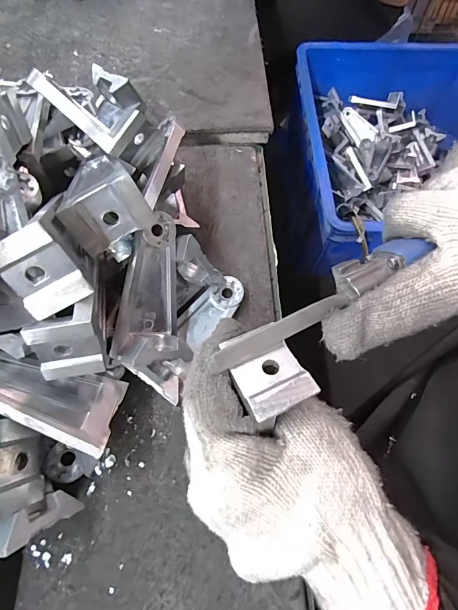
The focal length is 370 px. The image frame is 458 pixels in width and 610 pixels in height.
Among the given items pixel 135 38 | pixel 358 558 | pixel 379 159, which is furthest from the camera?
pixel 379 159

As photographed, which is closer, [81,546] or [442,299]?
[442,299]

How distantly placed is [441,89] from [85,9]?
685mm

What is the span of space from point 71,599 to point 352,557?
163 millimetres

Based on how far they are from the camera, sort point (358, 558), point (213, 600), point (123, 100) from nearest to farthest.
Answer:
point (358, 558) → point (213, 600) → point (123, 100)

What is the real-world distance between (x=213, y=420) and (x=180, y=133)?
0.200m

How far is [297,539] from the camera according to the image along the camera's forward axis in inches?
6.57

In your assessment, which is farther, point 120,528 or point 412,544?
point 120,528

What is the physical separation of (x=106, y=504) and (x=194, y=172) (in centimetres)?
25.3

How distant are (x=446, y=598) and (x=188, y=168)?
12.52 inches

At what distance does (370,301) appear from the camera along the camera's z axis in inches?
6.98

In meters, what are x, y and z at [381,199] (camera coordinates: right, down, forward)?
(0.301, -0.211, 0.704)

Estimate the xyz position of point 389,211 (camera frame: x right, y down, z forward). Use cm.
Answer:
(8.9, -5.2, 19.8)

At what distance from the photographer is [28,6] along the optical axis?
386 millimetres

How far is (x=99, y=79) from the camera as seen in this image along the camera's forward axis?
28.8cm

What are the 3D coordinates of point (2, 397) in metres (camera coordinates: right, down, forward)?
(-0.117, 0.046, 0.202)

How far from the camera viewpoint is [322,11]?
0.670 m

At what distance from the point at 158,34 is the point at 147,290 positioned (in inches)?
12.16

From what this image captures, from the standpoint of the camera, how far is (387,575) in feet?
0.549

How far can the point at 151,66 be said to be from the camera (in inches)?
13.93

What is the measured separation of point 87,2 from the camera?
38.8 cm

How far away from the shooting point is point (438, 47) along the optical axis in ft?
2.094

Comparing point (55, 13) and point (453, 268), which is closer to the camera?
point (453, 268)
